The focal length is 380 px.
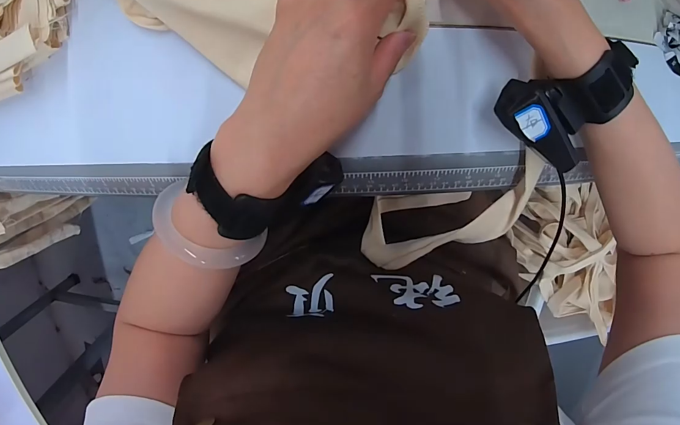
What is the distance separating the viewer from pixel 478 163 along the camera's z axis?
27.1cm

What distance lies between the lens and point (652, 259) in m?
0.214

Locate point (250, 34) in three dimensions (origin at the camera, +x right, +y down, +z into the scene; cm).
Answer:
(-5.7, -11.4, 21.9)

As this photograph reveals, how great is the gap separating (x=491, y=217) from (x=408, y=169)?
0.082m

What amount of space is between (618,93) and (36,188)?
0.494 m

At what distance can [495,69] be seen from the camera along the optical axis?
24.4 cm

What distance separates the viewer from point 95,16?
22.7 centimetres

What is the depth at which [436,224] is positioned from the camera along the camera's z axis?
1.374ft

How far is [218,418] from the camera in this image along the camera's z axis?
0.180 meters

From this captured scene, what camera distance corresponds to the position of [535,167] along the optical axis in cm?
25.7

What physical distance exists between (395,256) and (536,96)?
18.7 centimetres

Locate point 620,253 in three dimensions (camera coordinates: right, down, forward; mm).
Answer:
(246, 48, 263)

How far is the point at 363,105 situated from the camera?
7.82 inches

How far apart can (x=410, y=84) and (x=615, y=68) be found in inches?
5.60

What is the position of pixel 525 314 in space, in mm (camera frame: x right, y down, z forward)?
(144, 84, 262)

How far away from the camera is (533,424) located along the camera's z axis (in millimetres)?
172
